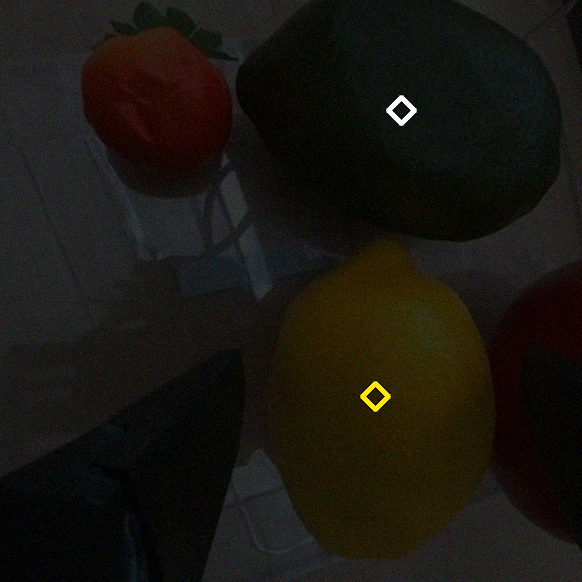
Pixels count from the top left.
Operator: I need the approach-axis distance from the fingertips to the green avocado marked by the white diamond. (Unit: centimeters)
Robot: Approximately 1.6 cm.
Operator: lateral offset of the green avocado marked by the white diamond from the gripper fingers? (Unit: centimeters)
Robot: Roughly 0.5 cm to the right for the green avocado marked by the white diamond.
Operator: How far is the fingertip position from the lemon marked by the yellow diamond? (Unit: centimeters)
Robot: I'd put it at 1.6 cm.
